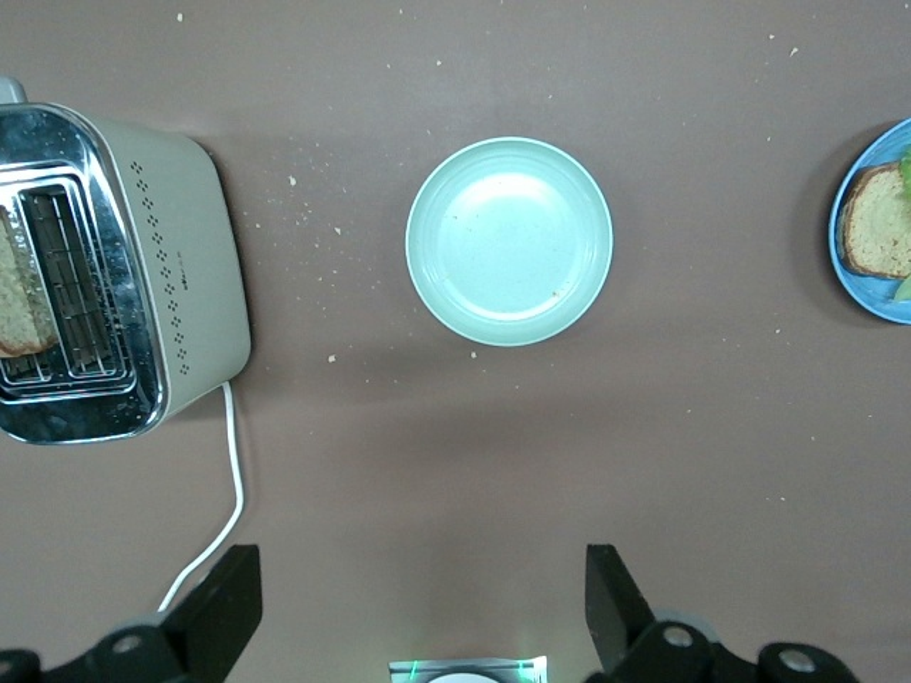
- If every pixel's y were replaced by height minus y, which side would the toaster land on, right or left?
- left
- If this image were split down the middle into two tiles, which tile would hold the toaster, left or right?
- left
